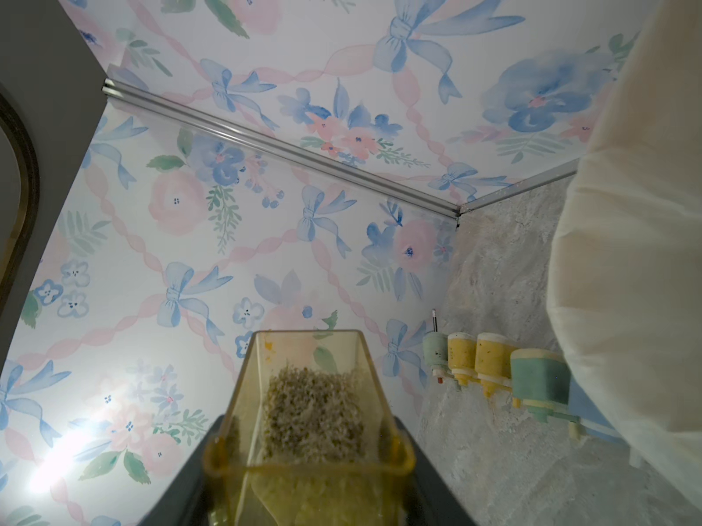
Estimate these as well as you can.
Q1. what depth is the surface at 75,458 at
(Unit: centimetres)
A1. 57.4 cm

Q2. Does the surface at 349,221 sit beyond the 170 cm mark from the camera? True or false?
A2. False

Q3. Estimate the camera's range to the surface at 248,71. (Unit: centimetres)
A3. 54.8 cm

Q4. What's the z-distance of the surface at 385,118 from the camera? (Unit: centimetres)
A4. 59.3 cm

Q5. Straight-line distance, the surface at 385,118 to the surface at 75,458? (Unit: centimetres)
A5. 94.4 cm

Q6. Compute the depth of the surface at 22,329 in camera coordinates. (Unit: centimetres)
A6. 55.3 cm

